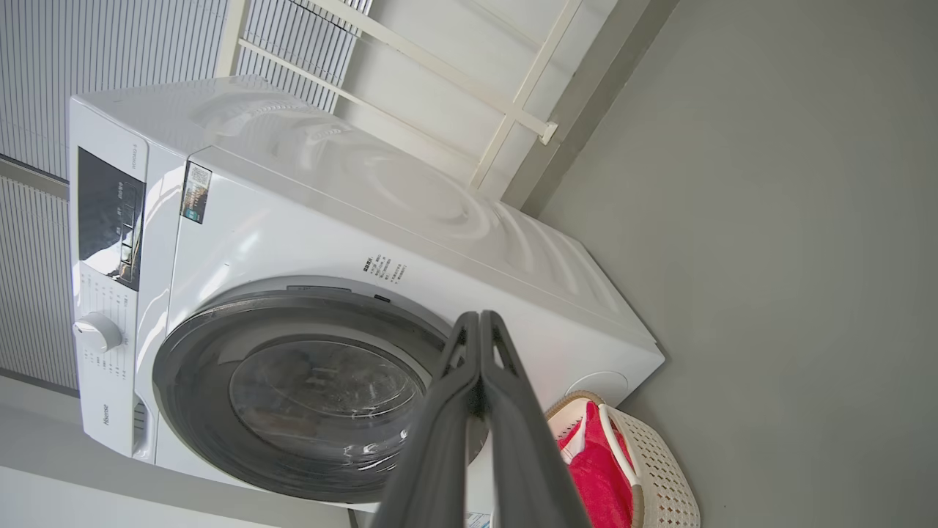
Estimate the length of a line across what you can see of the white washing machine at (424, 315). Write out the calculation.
Real size ~ 86.7 cm
Opposite edges: (71, 247), (662, 362)
Size in pixels = sqrt((662 - 71)**2 + (362 - 247)**2) = 602 px
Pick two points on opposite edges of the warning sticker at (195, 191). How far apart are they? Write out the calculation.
Real size ~ 6.3 cm
Opposite edges: (190, 219), (200, 165)
Size in pixels = sqrt((200 - 190)**2 + (219 - 165)**2) = 55 px
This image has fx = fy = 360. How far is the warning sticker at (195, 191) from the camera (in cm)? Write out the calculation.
Depth = focal length * real size / size in pixels = 360 * 6.3 / 55 = 41.2 cm
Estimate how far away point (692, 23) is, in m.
0.968
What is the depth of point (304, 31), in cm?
108.6
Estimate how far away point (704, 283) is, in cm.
63.6
